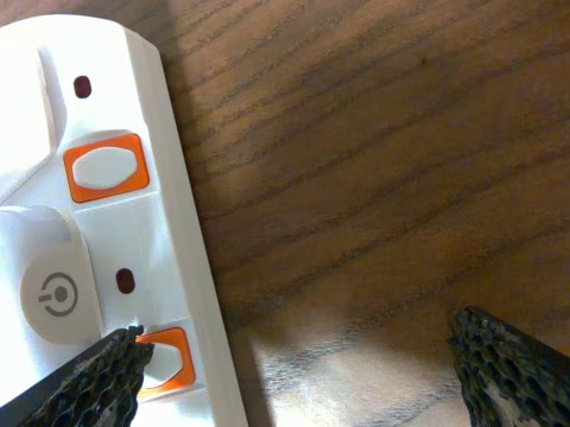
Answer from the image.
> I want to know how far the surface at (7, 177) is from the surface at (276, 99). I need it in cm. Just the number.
7.9
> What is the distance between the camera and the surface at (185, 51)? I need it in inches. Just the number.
4.7
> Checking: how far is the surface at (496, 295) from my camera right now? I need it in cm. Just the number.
9.6
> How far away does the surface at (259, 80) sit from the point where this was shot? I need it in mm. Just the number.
113
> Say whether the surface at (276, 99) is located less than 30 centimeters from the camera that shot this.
Yes
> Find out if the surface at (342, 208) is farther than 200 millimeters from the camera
No
